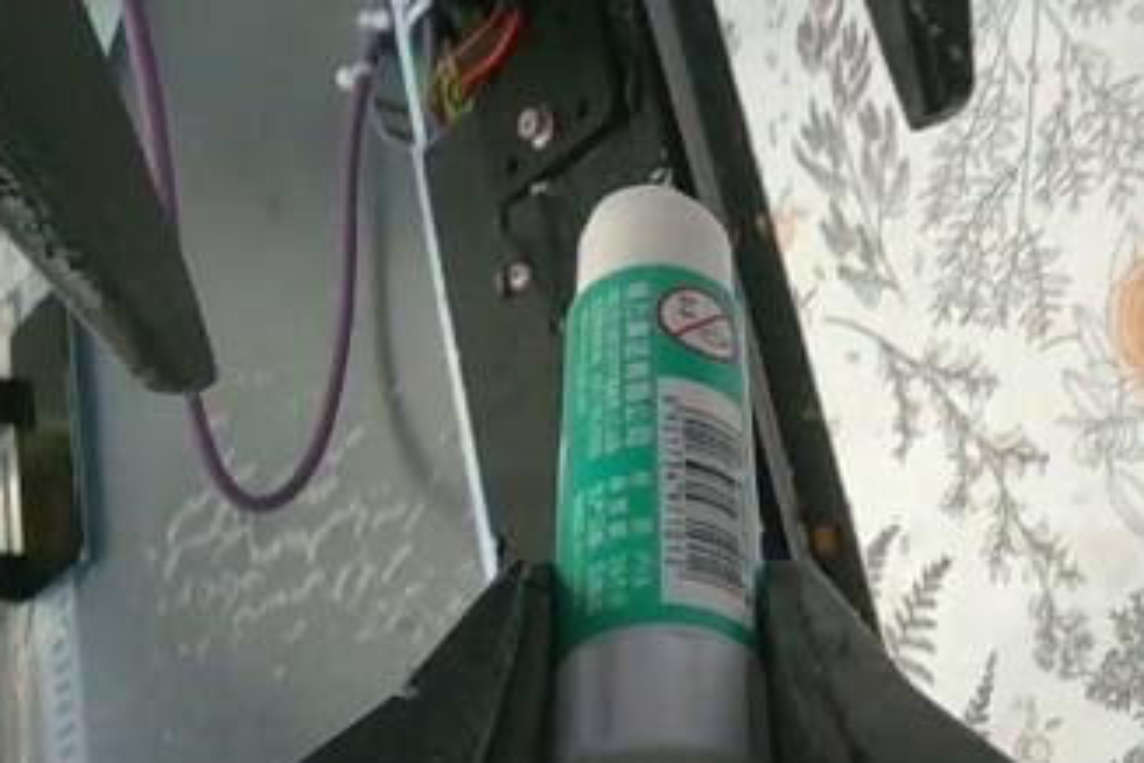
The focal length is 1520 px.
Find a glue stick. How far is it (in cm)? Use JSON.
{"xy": [662, 743], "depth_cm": 11.8}
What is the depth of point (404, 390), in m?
0.599
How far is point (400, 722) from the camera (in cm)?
10.1
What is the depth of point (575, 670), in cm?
12.6
